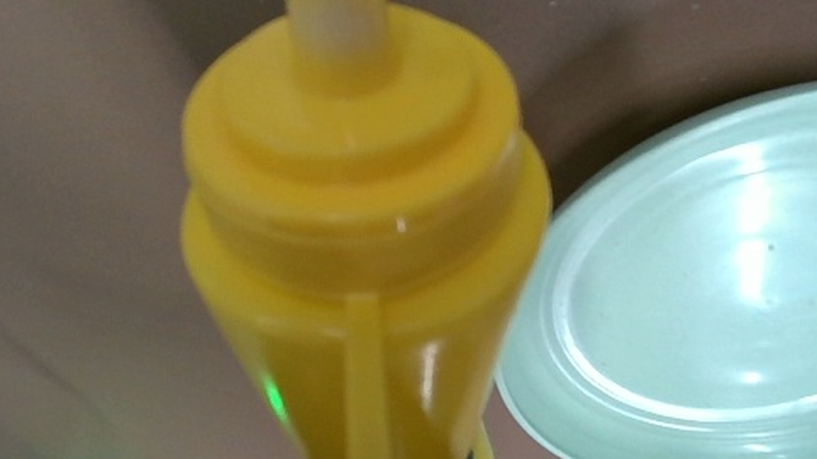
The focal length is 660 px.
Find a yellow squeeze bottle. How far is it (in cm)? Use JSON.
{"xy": [365, 221], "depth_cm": 9.7}
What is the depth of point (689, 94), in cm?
18.6
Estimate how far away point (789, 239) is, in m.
0.215
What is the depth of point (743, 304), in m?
0.237
